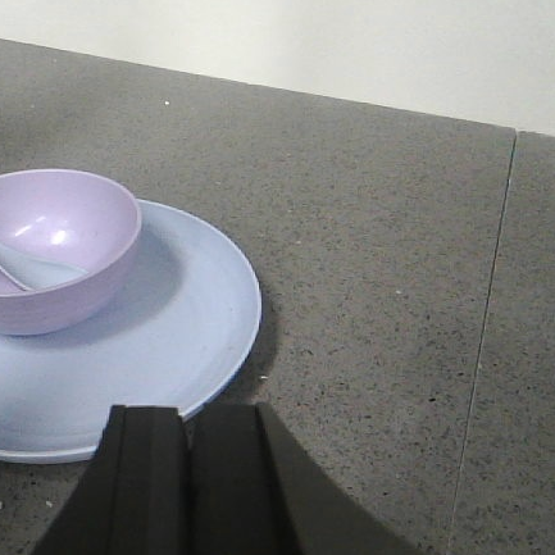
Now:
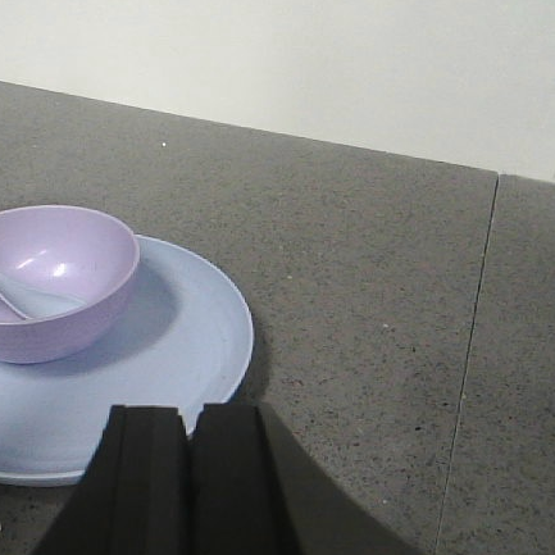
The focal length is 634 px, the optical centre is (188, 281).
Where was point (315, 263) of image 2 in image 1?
[325, 227]
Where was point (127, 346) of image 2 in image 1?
[130, 316]
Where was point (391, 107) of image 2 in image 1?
[405, 60]
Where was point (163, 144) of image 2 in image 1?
[166, 102]
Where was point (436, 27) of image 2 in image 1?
out of view
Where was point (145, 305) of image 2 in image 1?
[148, 273]
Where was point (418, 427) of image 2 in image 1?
[432, 398]
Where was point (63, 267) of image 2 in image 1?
[62, 234]
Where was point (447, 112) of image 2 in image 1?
[464, 65]
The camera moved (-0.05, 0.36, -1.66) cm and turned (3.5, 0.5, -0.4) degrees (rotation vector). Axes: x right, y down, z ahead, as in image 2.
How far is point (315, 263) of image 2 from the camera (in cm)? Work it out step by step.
Same point in image 1: (325, 227)
Lens distortion: small
Without the rotation = (325, 227) rotated by (-3.5, -0.5, 0.4) degrees = (319, 267)
Disparity in x = 319 - 315 = 4 px, too small to triangulate
Depth by eye ≈ 49.6 cm
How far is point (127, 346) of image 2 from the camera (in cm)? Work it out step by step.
Same point in image 1: (130, 316)
Lens distortion: small
Without the rotation = (130, 316) rotated by (-3.5, -0.5, 0.4) degrees = (124, 355)
Disparity in y = 355 - 346 = 9 px, too small to triangulate
Depth by eye ≈ 40.3 cm
